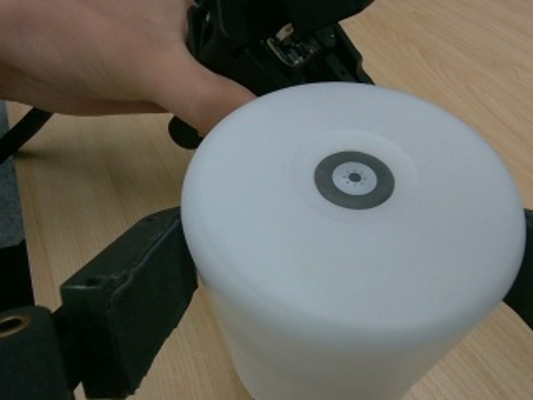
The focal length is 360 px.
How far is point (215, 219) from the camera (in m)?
0.07
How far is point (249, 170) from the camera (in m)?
0.08
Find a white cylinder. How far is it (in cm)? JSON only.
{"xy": [353, 217], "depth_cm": 7.3}
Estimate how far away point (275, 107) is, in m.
0.09
